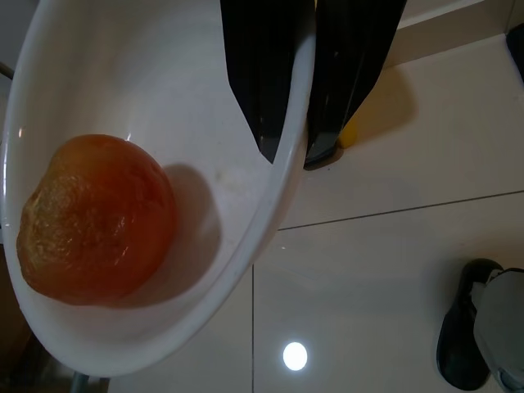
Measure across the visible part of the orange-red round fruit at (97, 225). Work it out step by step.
Actual span ≈ 5.1 cm
Edge pixels: (36, 189), (161, 262)
Span in pixels = √((161 − 36)² + (262 − 189)²) = 145 px
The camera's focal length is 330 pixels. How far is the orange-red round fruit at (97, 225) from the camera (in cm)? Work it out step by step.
Distance = focal length × actual span ÷ span in pixels = 330 × 5.1 ÷ 145 = 11.6 cm
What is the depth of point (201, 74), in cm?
14.2
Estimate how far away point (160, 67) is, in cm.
15.6
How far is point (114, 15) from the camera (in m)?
0.153
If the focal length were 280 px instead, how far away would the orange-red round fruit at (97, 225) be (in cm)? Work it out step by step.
Distance = focal length × actual span ÷ span in pixels = 280 × 5.1 ÷ 145 = 9.8 cm
